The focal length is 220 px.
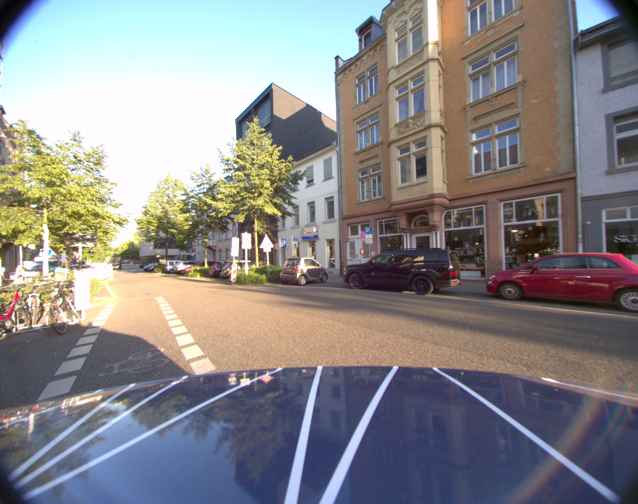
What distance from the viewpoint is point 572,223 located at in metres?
8.90

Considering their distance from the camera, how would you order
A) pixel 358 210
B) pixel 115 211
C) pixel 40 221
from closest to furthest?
pixel 40 221
pixel 358 210
pixel 115 211

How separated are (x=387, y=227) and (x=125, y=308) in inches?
590

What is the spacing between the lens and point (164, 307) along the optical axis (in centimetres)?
796

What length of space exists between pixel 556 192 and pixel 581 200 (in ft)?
2.60

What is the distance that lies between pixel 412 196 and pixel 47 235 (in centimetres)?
1575

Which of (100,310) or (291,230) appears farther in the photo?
(291,230)

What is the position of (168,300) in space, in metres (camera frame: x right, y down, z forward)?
(-6.35, 1.90, 9.36)

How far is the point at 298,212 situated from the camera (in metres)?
21.2

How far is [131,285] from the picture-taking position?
53.1 ft

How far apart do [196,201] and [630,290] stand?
83.6ft

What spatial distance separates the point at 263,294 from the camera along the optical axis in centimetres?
985

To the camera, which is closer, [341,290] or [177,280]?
[341,290]

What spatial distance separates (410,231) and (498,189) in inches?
172

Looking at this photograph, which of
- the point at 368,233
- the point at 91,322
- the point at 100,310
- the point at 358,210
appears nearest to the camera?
the point at 91,322

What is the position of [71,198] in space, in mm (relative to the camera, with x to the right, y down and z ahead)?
(-9358, -2082, 8408)

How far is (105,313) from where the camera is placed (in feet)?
24.0

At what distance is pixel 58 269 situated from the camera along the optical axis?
14.8 m

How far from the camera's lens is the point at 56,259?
1836 centimetres

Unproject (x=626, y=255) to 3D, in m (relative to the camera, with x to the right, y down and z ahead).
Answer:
(13.11, 0.05, 9.59)

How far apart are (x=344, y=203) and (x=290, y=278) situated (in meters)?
7.85

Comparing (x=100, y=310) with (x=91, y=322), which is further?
(x=100, y=310)

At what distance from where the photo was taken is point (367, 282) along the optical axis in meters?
9.53
